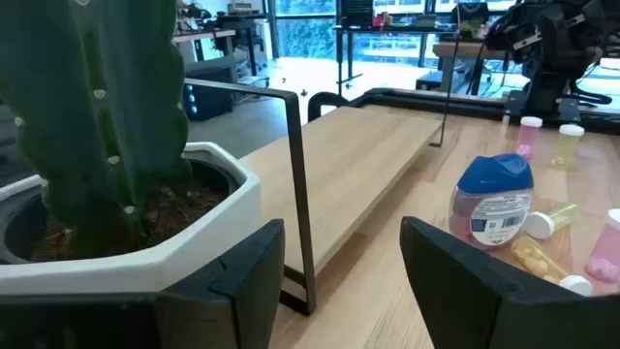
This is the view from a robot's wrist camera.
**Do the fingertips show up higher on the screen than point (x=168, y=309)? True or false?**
True.

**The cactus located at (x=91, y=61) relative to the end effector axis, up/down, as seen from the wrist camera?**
Around 0.056 meters up, I think.

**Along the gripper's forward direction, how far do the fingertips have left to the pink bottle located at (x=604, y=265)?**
Looks like 0.136 meters.

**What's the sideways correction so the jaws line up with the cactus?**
Probably 0.089 meters left.

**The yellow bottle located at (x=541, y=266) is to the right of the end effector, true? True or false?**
True

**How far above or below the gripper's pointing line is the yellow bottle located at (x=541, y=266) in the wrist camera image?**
0.116 meters down.

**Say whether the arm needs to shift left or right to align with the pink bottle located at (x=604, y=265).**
Hmm, right.

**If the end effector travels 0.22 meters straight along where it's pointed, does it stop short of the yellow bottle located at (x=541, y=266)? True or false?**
False

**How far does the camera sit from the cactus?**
The depth is 0.111 meters.

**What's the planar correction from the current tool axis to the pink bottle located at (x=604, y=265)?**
Go 0.246 meters right and 0.111 meters down.

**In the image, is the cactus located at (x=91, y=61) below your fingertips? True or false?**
False.

